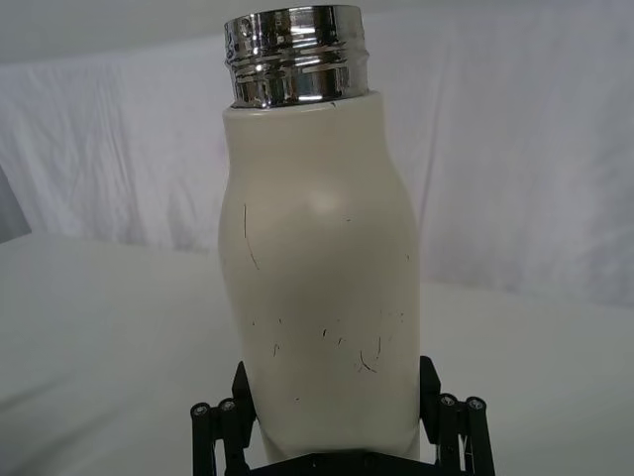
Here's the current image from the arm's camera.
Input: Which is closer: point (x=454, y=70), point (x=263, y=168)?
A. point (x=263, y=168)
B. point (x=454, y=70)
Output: A
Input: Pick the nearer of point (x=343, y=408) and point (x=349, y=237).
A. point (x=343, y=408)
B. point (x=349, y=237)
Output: B
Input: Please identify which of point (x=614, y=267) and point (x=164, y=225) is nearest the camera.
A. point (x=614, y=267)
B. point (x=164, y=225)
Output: A
